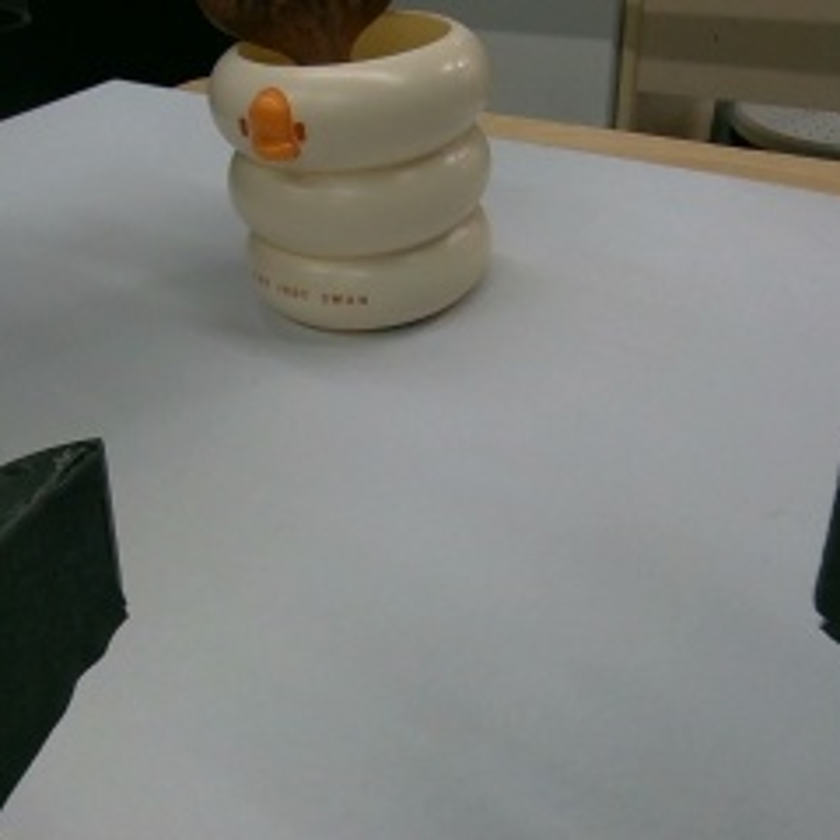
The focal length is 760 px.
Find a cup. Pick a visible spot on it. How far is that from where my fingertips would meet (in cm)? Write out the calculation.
Where the fingertips would meet: pixel (457, 463), depth ≈ 11.2 cm
Cup: pixel (365, 173), depth ≈ 26.0 cm
Forward = object depth − fingertip depth = 26.0 − 11.2 = 14.8 cm
Right of the fingertips ≈ -2.0 cm
Down from the fingertips ≈ -9.0 cm
Straight-line distance = √(forward² + right² + down²) = √(14.8² + (-2.0)² + (-9.0)²) = 17.4 cm
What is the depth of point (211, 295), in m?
0.337
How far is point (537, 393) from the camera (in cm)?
26.3
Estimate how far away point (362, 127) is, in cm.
24.7
